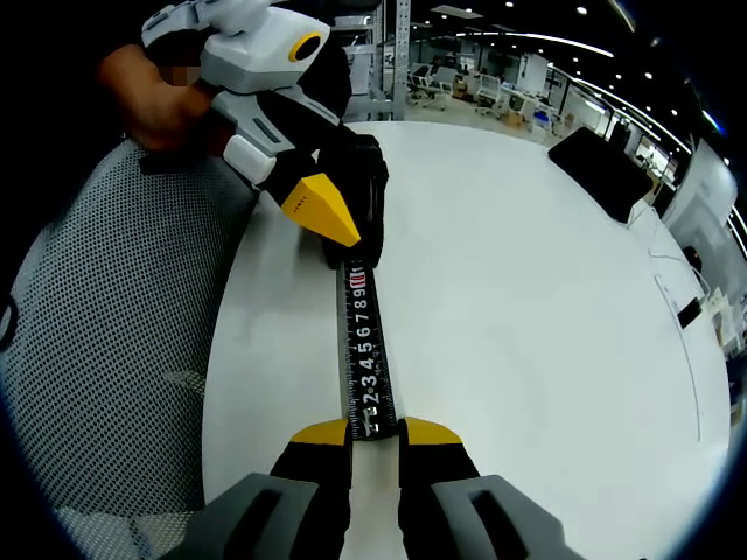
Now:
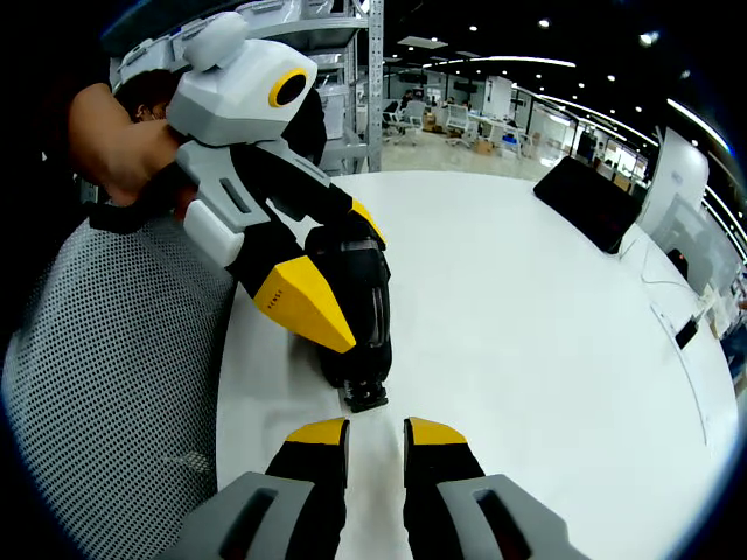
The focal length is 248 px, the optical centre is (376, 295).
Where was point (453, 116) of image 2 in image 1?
[485, 86]
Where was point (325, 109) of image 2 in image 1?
[351, 65]
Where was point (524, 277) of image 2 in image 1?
[524, 217]
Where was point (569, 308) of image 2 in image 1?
[566, 252]
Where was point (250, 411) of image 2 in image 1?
[252, 297]
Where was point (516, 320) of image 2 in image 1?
[510, 248]
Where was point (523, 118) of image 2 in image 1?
[557, 98]
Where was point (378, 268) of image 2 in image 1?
[374, 161]
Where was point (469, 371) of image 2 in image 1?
[458, 279]
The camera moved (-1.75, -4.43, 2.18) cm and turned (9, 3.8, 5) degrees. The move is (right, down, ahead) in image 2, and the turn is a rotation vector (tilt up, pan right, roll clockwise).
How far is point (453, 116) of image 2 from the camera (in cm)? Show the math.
Same point in image 1: (485, 86)
Lens distortion: too large to triangulate
Depth: about 339.6 cm
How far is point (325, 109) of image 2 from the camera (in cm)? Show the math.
Same point in image 1: (351, 65)
Lens distortion: too large to triangulate
Depth: about 85.2 cm
